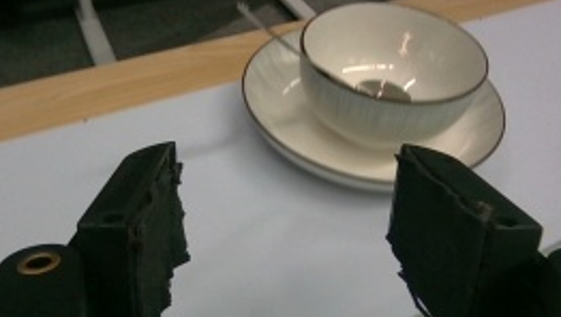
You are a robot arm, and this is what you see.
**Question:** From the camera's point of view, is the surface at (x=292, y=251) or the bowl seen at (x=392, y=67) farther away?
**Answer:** The bowl seen at (x=392, y=67).

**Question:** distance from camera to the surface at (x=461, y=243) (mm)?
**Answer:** About 82 mm.

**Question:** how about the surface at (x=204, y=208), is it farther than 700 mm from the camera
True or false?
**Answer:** False.

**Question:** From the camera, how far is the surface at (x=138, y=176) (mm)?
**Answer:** About 87 mm.

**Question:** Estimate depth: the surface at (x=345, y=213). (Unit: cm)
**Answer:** About 29.5 cm.

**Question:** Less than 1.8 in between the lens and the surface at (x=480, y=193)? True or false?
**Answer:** False.

